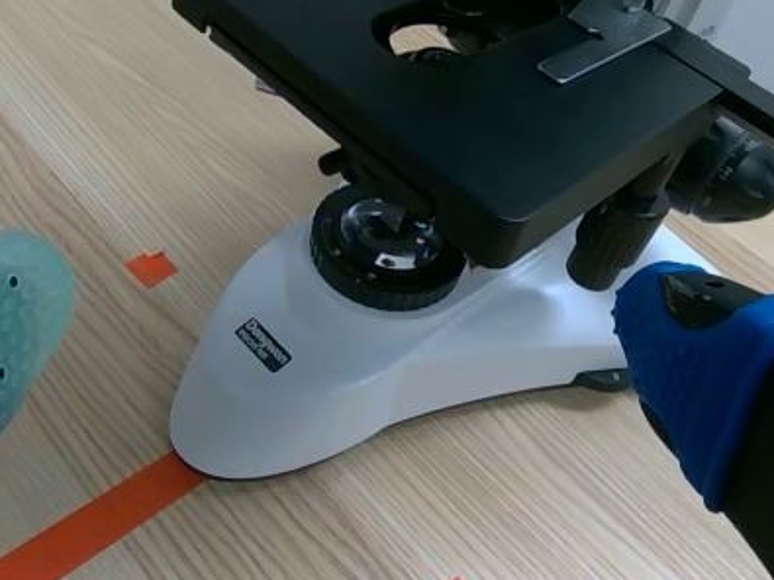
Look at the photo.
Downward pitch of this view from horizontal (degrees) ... 47 deg
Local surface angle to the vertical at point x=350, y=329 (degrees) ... 57 deg
